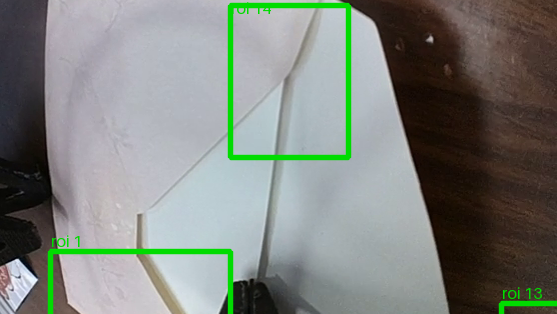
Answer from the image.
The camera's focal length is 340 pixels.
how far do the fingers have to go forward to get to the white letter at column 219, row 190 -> ~0.013 m
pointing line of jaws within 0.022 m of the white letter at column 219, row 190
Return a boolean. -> false
